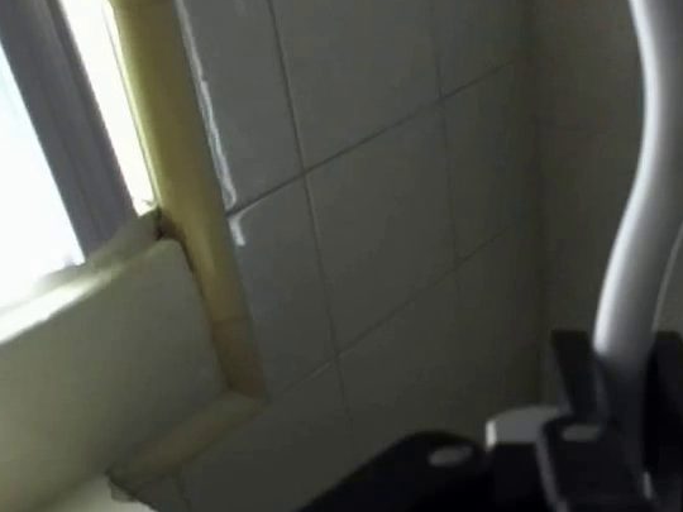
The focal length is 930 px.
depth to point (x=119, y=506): 39 centimeters
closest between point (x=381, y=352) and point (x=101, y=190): point (x=101, y=190)
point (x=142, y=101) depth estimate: 39 centimeters
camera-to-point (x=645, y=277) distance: 15 centimeters
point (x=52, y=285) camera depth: 39 centimeters
